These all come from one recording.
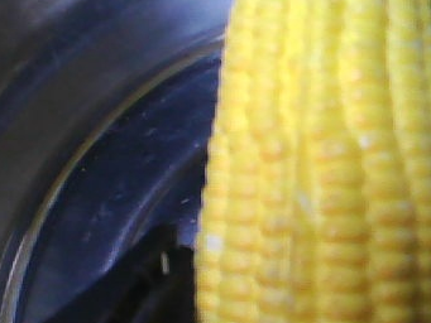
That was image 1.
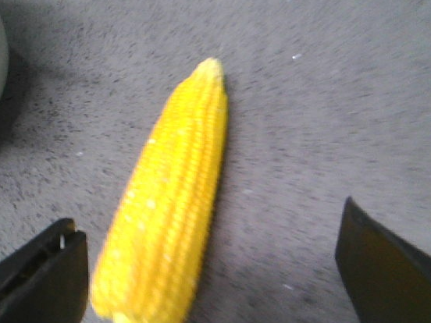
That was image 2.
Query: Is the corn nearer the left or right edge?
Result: Left.
